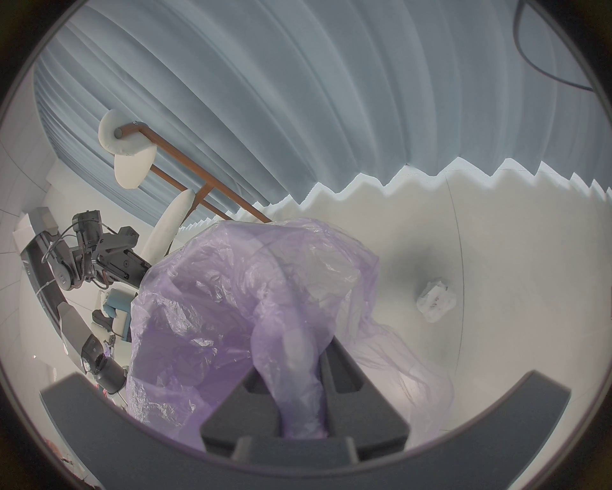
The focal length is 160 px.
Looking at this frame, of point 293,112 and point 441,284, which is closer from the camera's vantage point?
point 441,284

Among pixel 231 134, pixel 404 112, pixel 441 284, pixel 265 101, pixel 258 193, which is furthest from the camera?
pixel 258 193

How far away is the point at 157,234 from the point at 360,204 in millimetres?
681

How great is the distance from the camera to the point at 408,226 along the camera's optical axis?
47.6 cm

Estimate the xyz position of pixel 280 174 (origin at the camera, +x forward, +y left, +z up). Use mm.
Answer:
(652, 104, 293)

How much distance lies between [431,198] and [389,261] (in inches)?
10.81

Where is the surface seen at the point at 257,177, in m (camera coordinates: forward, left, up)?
(0.726, 0.224, 0.317)

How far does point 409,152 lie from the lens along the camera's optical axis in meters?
0.473

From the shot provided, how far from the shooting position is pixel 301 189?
2.455ft

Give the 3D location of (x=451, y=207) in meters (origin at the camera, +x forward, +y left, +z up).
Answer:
(0.417, -0.473, 0.123)

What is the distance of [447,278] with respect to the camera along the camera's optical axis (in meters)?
0.353

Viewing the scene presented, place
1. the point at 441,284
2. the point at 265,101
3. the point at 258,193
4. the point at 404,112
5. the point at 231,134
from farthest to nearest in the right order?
the point at 258,193
the point at 231,134
the point at 265,101
the point at 404,112
the point at 441,284

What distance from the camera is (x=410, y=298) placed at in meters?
0.385

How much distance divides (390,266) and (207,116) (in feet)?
2.670

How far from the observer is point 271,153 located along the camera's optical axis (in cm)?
57.5

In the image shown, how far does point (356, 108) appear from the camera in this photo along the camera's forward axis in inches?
14.06

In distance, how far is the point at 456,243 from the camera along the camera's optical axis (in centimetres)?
37.1

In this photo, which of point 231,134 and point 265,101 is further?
point 231,134

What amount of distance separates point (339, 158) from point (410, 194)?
294 millimetres

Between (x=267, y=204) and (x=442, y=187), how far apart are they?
83.7 centimetres

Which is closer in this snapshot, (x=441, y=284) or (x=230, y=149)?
(x=441, y=284)

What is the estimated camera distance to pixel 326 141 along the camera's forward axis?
51.5 cm

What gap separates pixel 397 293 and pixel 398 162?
45.6 cm
